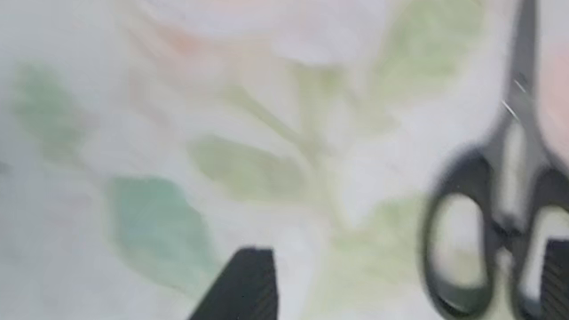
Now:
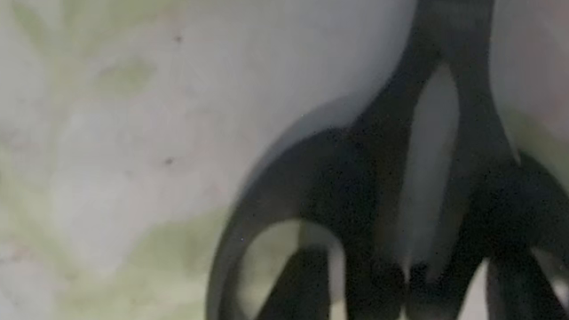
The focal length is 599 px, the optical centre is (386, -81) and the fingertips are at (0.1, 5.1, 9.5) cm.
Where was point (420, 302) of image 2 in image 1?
[514, 241]
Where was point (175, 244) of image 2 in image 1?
[388, 211]
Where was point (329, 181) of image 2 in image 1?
[465, 171]
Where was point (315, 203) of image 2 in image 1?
[460, 178]
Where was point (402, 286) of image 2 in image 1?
[506, 233]
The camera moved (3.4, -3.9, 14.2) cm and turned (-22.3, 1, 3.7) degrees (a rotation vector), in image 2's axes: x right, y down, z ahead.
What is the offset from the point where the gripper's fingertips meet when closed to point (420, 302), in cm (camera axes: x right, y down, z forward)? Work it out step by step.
In image 1: (514, 241)
Lens distortion: small
Without the rotation = (514, 241) rotated by (22.3, -1, -3.7) degrees = (500, -26)
Disparity in y = -26 − 302 = -328 px
Pixels from centre = -26 − (-81) = 55 px
Depth = (focal length × move down − pixels from centre × move ahead) ÷ disparity = (599 × (-3.9) − 55 × 14.2) ÷ (-328) = (-2336.1 − 781) ÷ (-328) = -3117.1 ÷ (-328) = 9.5 cm
Right of the camera ≈ 0.5 cm
Down from the camera ≈ 5.7 cm
From the fingertips = (right, down, depth) − fingertips = (0.5, 5.7, 9.5) − (0.1, 5.1, 9.5) = (0.4, 0.6, 0.0) cm
Would closing now pinch that exact spot? yes
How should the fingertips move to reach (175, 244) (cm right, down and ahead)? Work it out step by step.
In image 1: (388, 211)
Lens distortion: small
Without the rotation = (388, 211) rotated by (22.3, -1, -3.7) degrees = (388, -43)
Disparity in y = -43 − 244 = -287 px
Pixels from centre = -43 − (-81) = 38 px
Depth = (focal length × move down − pixels from centre × move ahead) ÷ disparity = (599 × (-3.9) − 38 × 14.2) ÷ (-287) = (-2336.1 − 539.6) ÷ (-287) = -2875.7 ÷ (-287) = 10.0 cm
Right of the camera ≈ -3.5 cm
Down from the camera ≈ 5.1 cm
From the fingertips = (right, down, depth) − fingertips = (-3.5, 5.1, 10.0) − (0.1, 5.1, 9.5) = (-3.6, 0.0, 0.5) cm
Would closing now pinch that exact spot? maybe
